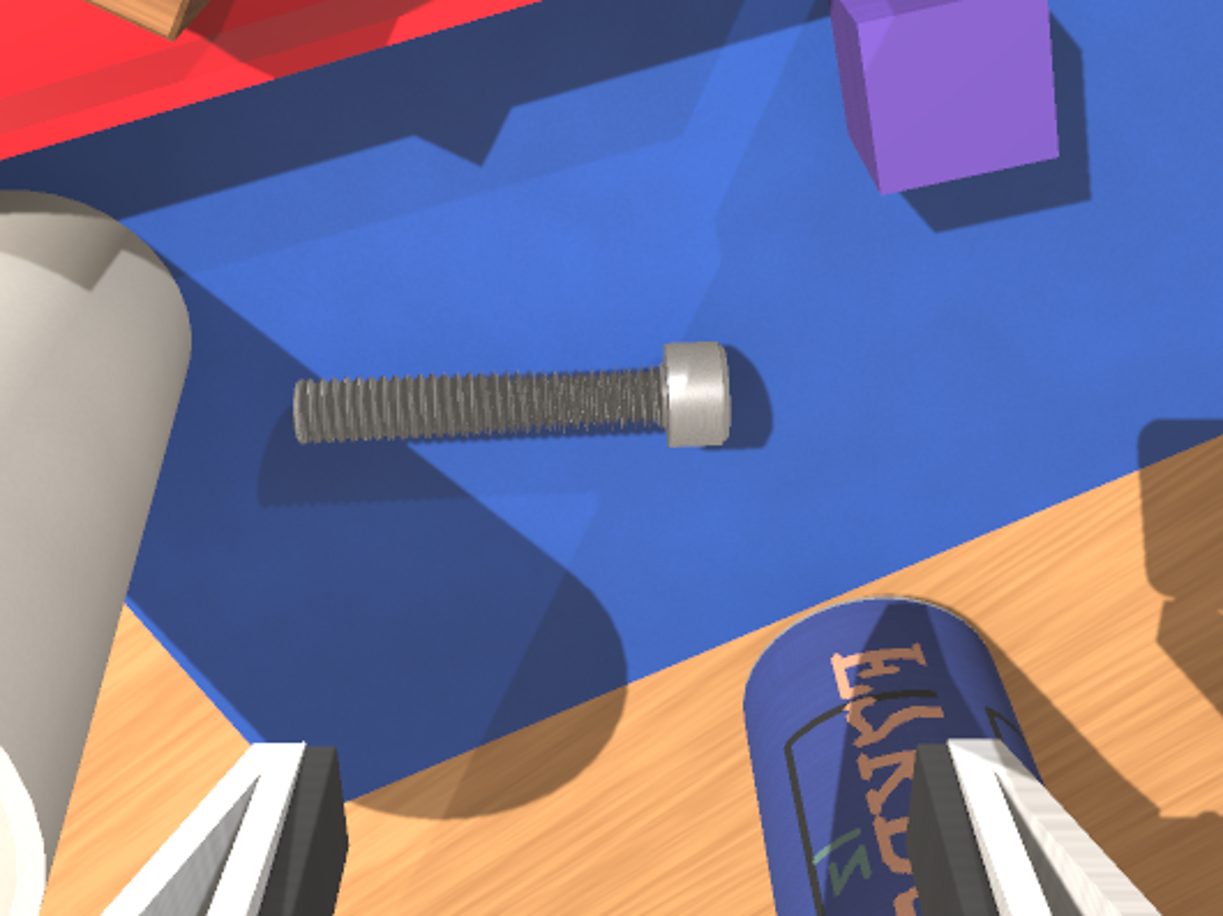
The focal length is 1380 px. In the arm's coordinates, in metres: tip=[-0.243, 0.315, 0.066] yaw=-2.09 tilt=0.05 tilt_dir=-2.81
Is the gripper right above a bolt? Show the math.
Bolt: at (513, 402)
Where the gripper would land: (589, 134)
Error right in the picture ≈ -0.014 m
Error up in the picture ≈ -0.045 m
Picture right, in the arm's axes = (cos(yaw), sin(yaw)) = (cos(-2.09), sin(-2.09)) = (-0.496, -0.868)
Picture up, in the arm's axes = (-sin(yaw), cos(yaw)) = (0.868, -0.496)
Move = error right × picture right + error up × picture up = -0.014 × (-0.496, -0.868) + (-0.045) × (0.868, -0.496) = (-0.032, 0.034) m
New position = tip + move = (-0.243, 0.315) + (-0.032, 0.034) = (-0.275, 0.349) m
Length of the move = √((-0.032)² + 0.034²) = 0.047 m
Lined up (within 0.02 m)? 0.047 ≥ 0.02, so no
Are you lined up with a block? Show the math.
Block: at (944, 65)
Where the gripper would land: (589, 134)
Error right in the picture ≈ 0.052 m
Error up in the picture ≈ 0.019 m
Picture right, in the arm's axes = (cos(yaw), sin(yaw)) = (cos(-2.09), sin(-2.09)) = (-0.496, -0.868)
Picture up, in the arm's axes = (-sin(yaw), cos(yaw)) = (0.868, -0.496)
Move = error right × picture right + error up × picture up = 0.052 × (-0.496, -0.868) + 0.019 × (0.868, -0.496) = (-0.009, -0.055) m
New position = tip + move = (-0.243, 0.315) + (-0.009, -0.055) = (-0.252, 0.260) m
Length of the move = √((-0.009)² + (-0.055)²) = 0.056 m
Lined up (within 0.02 m)? 0.056 ≥ 0.02, so no
